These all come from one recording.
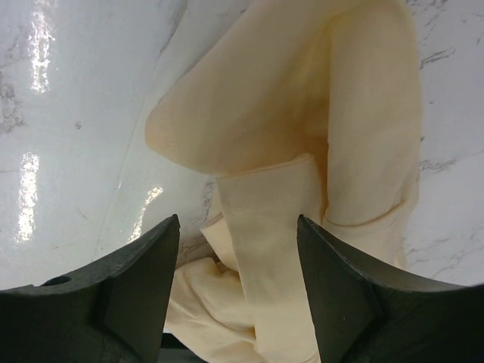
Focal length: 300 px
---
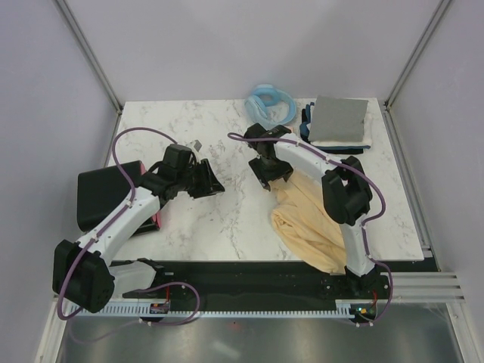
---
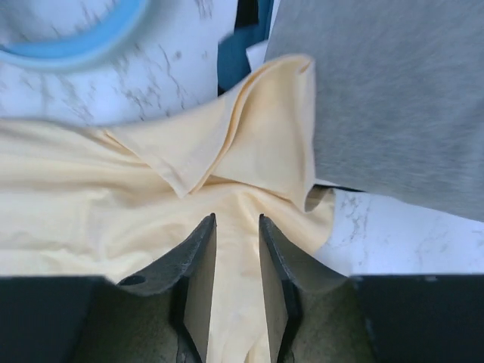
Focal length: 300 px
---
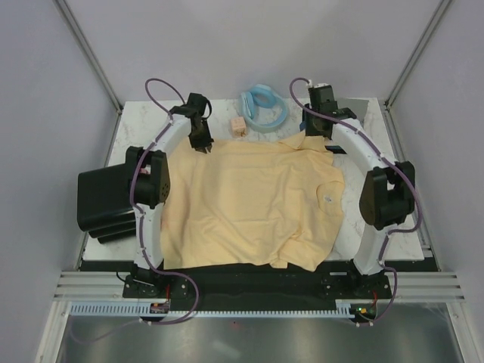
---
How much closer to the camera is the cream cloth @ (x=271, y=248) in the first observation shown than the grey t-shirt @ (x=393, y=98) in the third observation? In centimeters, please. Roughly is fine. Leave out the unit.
4
